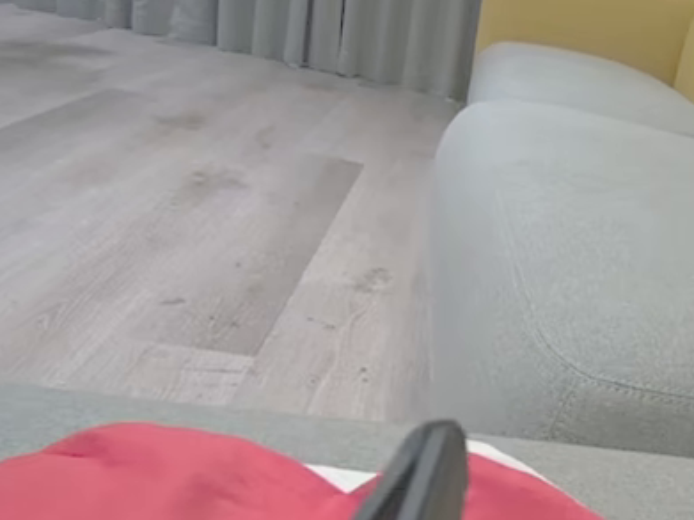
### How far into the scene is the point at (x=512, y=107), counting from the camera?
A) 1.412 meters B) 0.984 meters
A

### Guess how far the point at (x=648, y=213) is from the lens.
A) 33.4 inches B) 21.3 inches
A

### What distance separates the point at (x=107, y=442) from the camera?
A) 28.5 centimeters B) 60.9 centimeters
A

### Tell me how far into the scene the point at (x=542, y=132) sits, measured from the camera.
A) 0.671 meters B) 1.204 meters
B

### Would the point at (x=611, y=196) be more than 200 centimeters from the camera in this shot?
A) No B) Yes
A

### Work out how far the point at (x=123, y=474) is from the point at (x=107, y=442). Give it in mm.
17 millimeters

